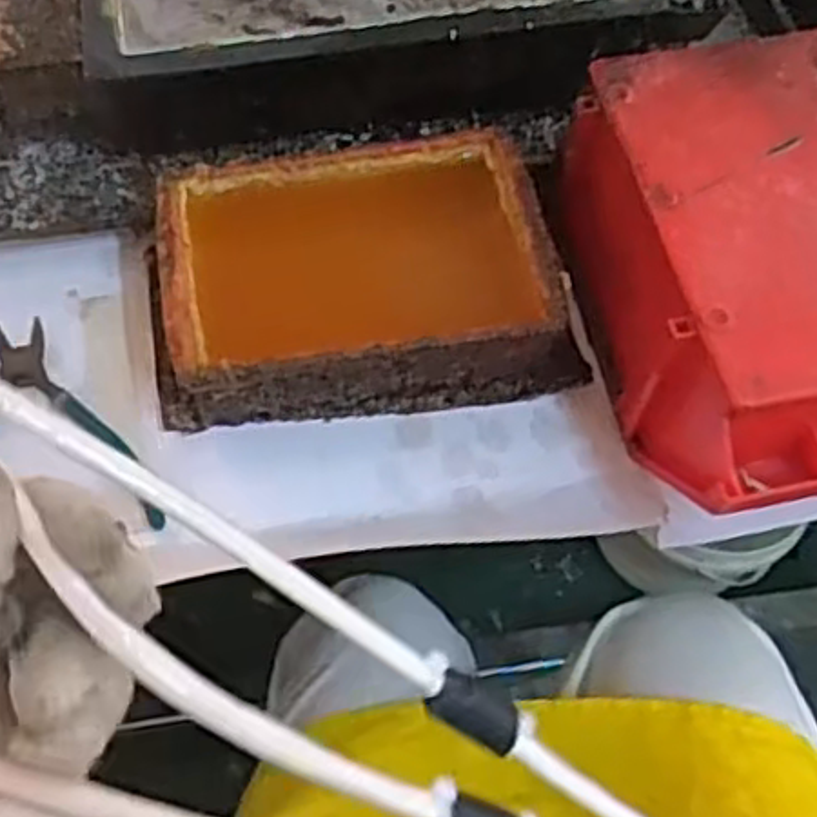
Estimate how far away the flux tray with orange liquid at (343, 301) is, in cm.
59.8
